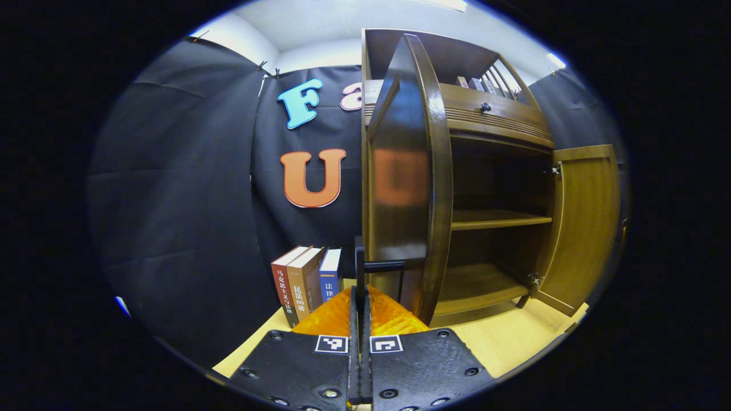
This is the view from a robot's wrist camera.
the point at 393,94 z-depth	16.5 cm
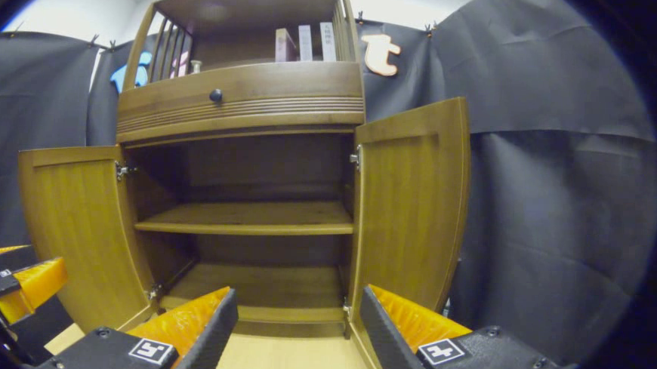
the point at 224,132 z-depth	41.8 cm
